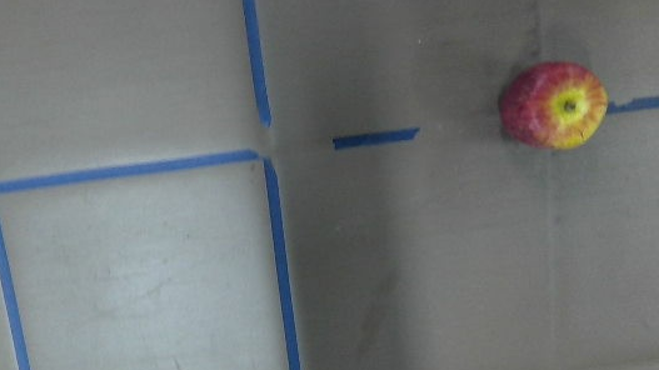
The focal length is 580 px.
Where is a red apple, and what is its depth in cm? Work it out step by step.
Location: (554, 104)
Edges: (553, 63), (553, 148)
Apparent size = 148 - 63 = 85 px
True size ~ 6.3 cm
Distance = focal length * true size / apparent size = 580 * 6.3 / 85 = 43.0 cm
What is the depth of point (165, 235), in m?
0.498
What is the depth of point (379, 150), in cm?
49.1
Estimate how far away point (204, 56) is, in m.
0.473
